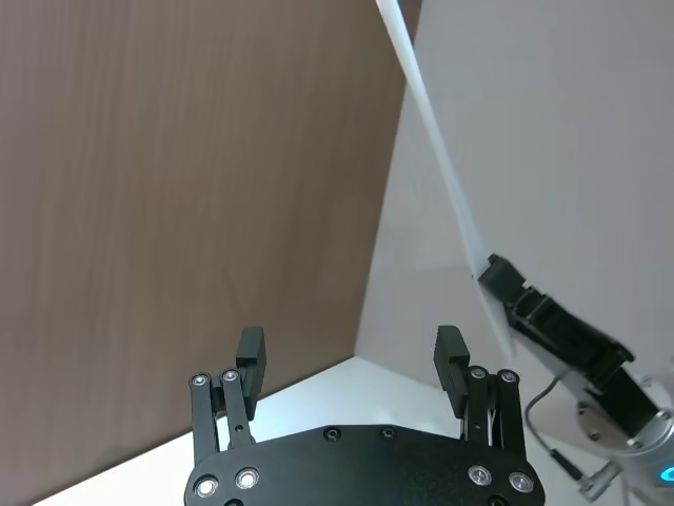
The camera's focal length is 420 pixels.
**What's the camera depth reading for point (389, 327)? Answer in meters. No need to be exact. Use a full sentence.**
Point (389, 327) is at a depth of 0.85 meters.

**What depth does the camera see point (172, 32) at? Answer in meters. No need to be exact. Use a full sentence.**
Point (172, 32) lies at roughly 0.40 meters from the camera.

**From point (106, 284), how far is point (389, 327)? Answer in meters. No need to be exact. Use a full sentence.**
Measured point to point, point (106, 284) and point (389, 327) are 0.57 meters apart.

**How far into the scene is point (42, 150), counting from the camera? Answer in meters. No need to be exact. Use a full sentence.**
The camera's distance to point (42, 150) comes out to 0.33 meters.

